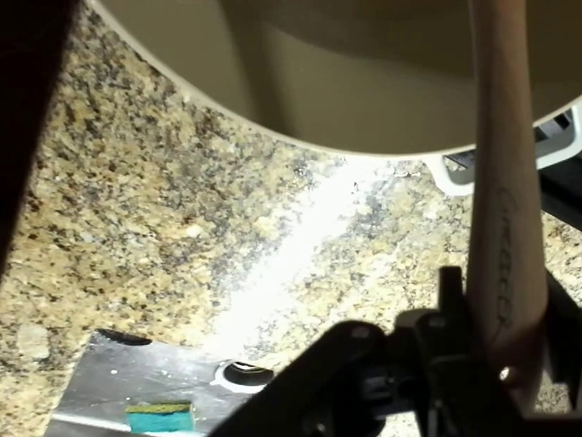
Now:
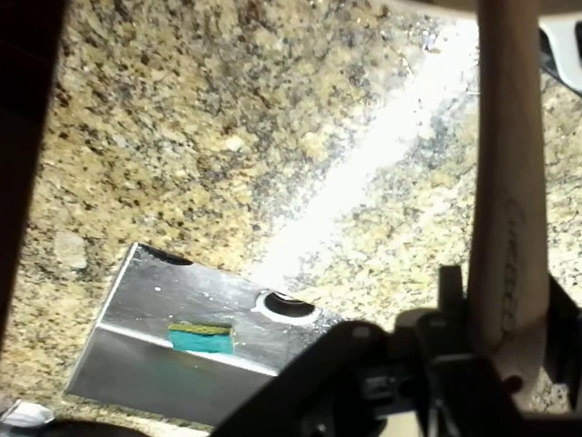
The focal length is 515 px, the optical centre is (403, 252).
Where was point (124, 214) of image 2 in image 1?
[89, 303]
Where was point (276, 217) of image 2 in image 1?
[234, 292]
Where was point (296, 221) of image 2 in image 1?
[253, 294]
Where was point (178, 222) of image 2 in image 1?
[141, 305]
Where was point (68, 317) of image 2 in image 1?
[27, 409]
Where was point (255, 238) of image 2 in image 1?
[215, 313]
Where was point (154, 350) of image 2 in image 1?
[111, 435]
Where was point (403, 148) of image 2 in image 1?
[345, 223]
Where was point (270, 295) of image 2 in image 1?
[229, 366]
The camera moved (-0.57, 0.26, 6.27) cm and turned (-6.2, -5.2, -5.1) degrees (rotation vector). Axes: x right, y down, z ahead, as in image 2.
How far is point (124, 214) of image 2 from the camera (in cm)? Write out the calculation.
In image 1: (89, 303)
Lens distortion: small
Without the rotation = (89, 303) rotated by (6.2, 5.2, 5.1) degrees = (150, 221)
Disparity in x = 150 - 124 = 26 px
Pixels from centre = 150 - 403 = -253 px
Depth = (focal length × move right - pixels from centre × move ahead) / disparity = (515 × (-0.57) - (-253) × 6.27) / 26 = (-293.55 - (-1586.31)) / 26 = 1292.76 / 26 = 49.7 cm
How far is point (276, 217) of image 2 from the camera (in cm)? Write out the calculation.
In image 1: (234, 292)
Lens distortion: small
Without the rotation = (234, 292) rotated by (6.2, 5.2, 5.1) degrees = (284, 223)
Disparity in x = 284 - 276 = 8 px, too small to triangulate
Depth by eye ≈ 49.6 cm
